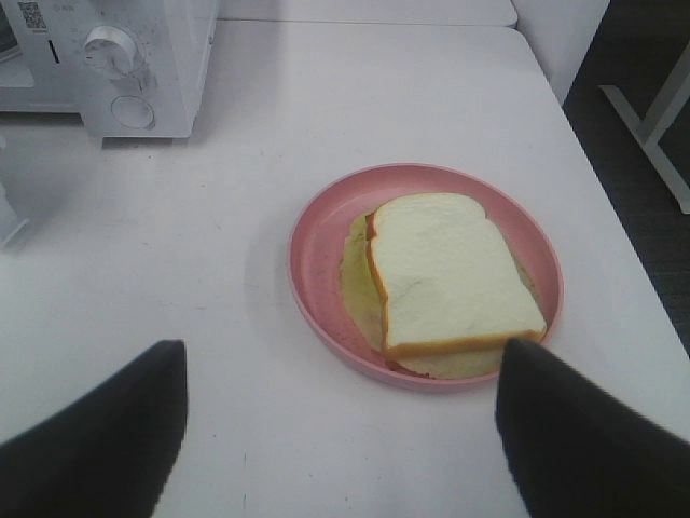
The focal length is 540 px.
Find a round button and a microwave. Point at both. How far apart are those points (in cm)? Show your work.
Round button: pixel (133, 112), depth ≈ 48.1 cm
Microwave: pixel (123, 64), depth ≈ 42.6 cm
Difference in the image plane ≈ 2.9 cm
Depth difference = 48.1 − 42.6 = 5.5 cm
Total distance = √(difference in the image plane² + depth difference²) = √(2.9² + 5.5²) = 6.2 cm
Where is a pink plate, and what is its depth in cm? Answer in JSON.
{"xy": [321, 227], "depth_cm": 45.1}
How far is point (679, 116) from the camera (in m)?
1.801
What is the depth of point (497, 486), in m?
0.337
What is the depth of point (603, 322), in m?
0.420
